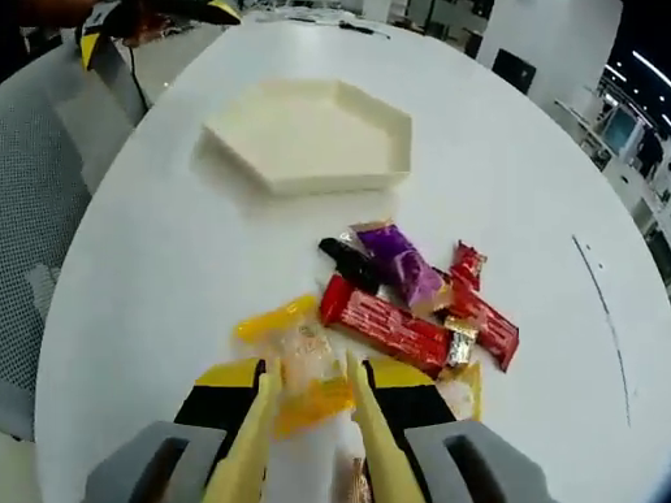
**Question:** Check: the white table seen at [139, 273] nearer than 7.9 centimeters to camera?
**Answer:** No

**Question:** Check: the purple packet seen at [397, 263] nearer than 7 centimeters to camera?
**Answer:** No

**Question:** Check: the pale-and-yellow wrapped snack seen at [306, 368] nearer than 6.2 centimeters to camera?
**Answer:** No

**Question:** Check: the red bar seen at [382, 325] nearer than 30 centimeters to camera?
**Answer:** Yes

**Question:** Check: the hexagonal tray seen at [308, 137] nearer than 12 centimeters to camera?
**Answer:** No

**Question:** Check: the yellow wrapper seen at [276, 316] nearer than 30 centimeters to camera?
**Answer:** Yes

